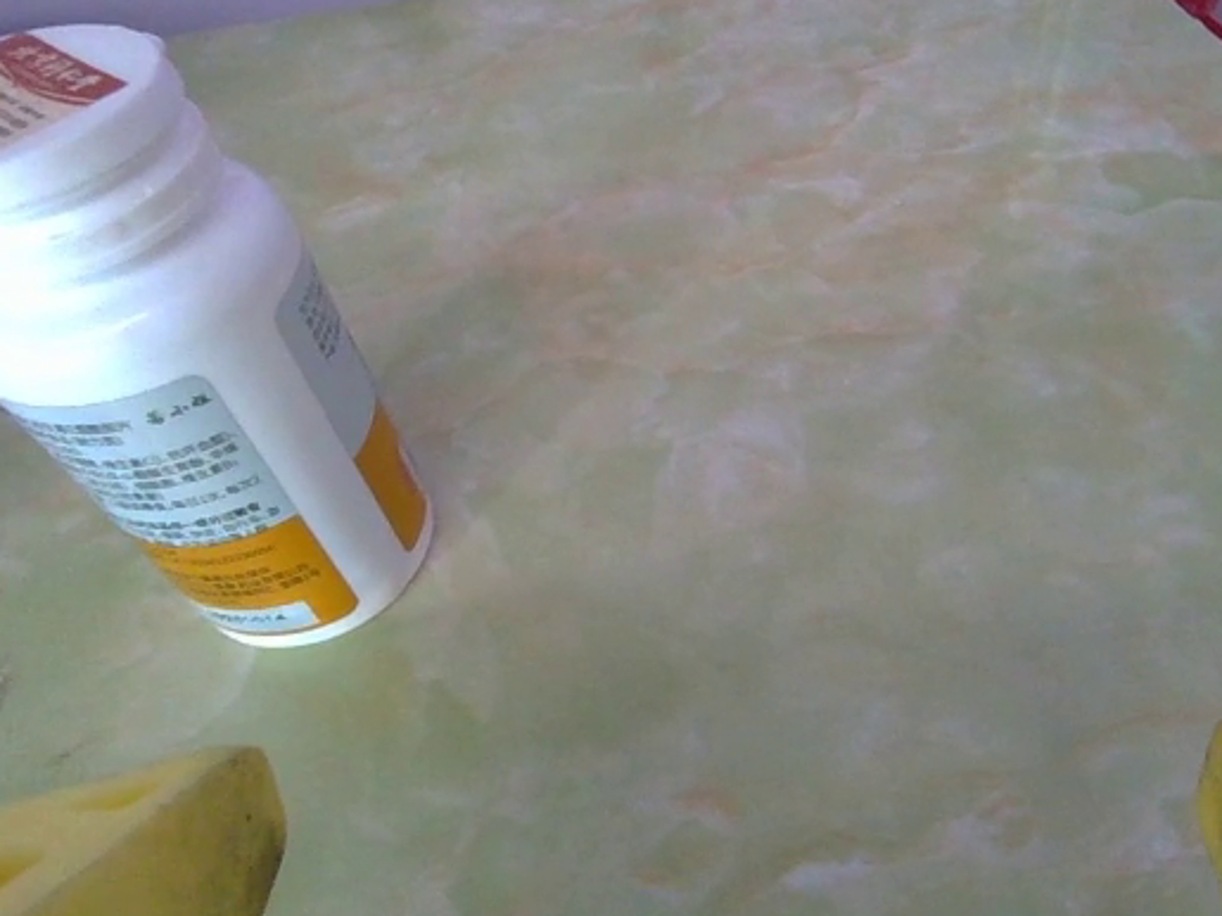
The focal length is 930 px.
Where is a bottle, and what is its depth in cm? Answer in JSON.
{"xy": [167, 369], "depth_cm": 12.7}
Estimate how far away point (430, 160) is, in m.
0.300
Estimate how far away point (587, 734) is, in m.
0.168
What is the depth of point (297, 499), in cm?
15.5
